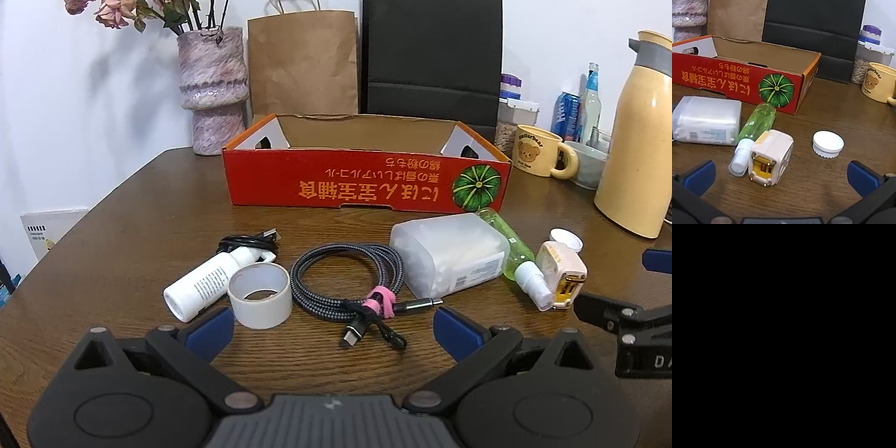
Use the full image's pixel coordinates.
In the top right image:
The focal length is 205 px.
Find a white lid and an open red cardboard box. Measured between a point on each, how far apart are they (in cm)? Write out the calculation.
White lid: pixel (828, 144), depth ≈ 26.0 cm
Open red cardboard box: pixel (727, 80), depth ≈ 35.1 cm
Gap in the image plane ≈ 18.6 cm
Depth gap = 35.1 - 26.0 = 9.1 cm
Distance = √(gap in the image plane² + depth gap²) = √(18.6² + 9.1²) = 20.7 cm
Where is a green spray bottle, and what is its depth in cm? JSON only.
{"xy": [756, 127], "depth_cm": 25.2}
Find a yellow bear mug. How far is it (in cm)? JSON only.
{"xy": [882, 83], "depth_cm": 44.8}
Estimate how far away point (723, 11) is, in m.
0.575
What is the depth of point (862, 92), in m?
0.501
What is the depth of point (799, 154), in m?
0.260
